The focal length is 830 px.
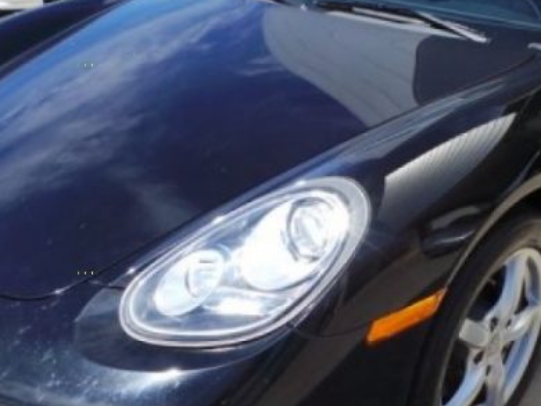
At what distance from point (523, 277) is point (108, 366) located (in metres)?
1.06

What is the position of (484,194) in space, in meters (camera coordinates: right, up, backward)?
(0.45, 0.02, -1.71)

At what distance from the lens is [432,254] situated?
1610mm

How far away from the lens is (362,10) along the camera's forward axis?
2428 millimetres

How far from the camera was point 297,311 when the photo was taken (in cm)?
147

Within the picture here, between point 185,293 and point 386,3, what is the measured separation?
1320 millimetres

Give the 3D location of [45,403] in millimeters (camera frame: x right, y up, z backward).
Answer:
(-382, -344, -1459)

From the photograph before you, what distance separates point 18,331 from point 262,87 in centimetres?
83

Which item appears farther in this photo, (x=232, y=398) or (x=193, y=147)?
(x=193, y=147)

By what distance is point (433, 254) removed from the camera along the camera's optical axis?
161 cm

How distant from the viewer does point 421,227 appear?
5.24 ft

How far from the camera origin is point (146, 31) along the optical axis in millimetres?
2452

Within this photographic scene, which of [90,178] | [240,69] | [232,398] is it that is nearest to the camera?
[232,398]

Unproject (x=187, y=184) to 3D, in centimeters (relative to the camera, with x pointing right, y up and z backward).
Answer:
(-17, 4, -173)

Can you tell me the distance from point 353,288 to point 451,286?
0.95 feet

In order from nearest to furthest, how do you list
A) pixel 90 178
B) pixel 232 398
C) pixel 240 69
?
pixel 232 398 < pixel 90 178 < pixel 240 69

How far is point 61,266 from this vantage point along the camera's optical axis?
1.62 metres

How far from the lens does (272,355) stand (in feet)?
4.73

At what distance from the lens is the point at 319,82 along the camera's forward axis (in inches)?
79.3

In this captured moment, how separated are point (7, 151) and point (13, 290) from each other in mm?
476

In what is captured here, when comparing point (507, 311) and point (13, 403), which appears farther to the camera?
point (507, 311)

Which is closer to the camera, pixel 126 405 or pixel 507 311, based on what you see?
pixel 126 405

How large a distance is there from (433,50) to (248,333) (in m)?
1.04
